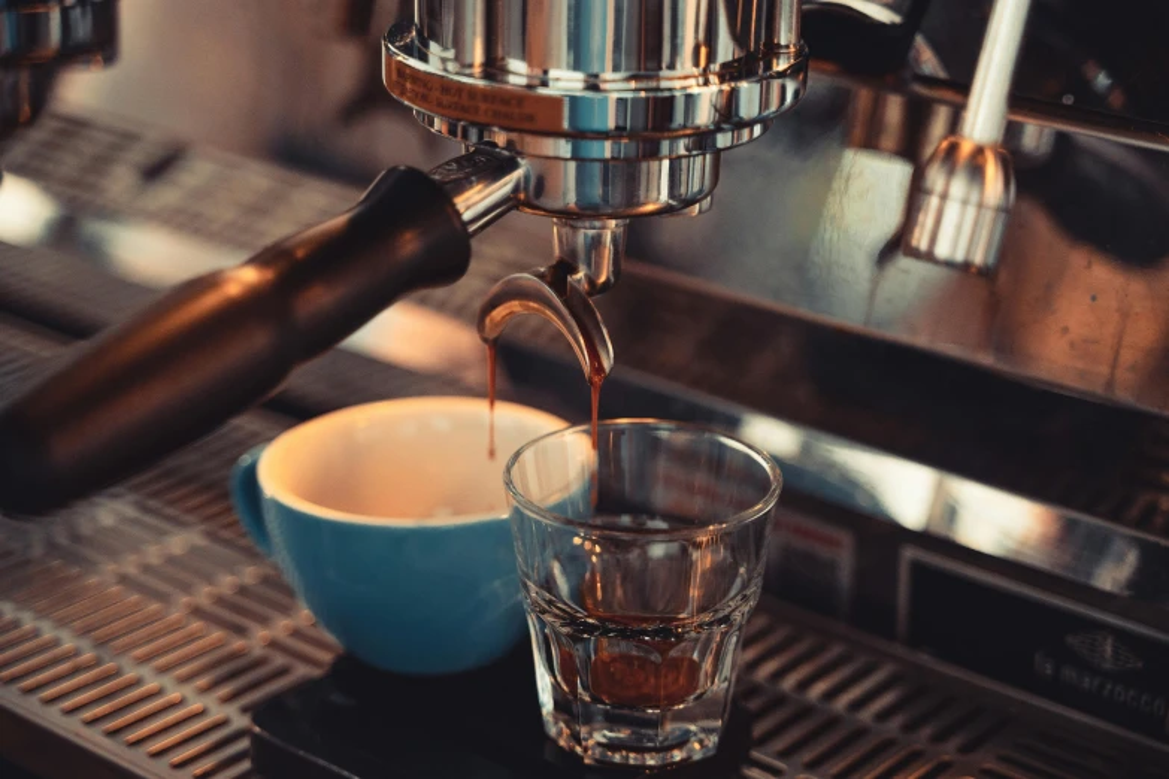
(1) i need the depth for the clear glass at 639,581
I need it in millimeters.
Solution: 621 mm.
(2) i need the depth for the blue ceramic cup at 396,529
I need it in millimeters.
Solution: 632 mm.
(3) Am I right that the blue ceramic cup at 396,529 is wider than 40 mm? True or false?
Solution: True.
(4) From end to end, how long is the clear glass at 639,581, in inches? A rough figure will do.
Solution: 4 in.
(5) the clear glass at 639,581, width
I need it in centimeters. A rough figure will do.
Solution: 6 cm.
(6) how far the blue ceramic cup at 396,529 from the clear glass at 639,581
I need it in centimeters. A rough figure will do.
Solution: 7 cm.
